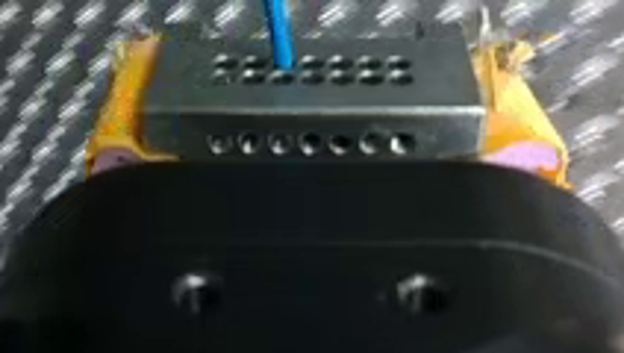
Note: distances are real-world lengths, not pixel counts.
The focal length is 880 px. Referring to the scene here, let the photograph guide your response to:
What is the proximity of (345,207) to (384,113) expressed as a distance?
0.033m

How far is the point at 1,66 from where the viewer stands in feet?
1.166

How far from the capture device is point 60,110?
1.163ft

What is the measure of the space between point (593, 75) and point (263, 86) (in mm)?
174

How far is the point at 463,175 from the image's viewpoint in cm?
9.2

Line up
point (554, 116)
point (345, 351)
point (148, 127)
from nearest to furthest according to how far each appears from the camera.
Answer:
point (345, 351) → point (148, 127) → point (554, 116)

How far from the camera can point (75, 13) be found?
0.330 m

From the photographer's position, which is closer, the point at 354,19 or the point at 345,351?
the point at 345,351

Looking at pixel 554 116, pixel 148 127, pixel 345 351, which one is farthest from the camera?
pixel 554 116

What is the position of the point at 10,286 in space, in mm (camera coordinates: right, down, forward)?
(-29, 11, 85)

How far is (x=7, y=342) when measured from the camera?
7.9 centimetres

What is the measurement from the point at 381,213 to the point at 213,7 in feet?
0.764

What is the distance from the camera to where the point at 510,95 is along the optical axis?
13.2cm

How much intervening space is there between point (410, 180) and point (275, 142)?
34 millimetres

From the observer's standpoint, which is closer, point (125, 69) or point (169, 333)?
point (169, 333)

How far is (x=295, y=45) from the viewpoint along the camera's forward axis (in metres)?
0.132

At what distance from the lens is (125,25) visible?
32.4 centimetres

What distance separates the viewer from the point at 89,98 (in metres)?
0.347

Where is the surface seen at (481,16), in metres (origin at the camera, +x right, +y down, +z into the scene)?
(0.053, -0.050, 0.274)

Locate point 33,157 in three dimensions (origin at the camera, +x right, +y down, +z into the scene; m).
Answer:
(-0.119, -0.008, 0.373)

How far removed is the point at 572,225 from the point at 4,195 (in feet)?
1.119

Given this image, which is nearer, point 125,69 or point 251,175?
point 251,175

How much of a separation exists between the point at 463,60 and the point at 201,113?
3.9 centimetres
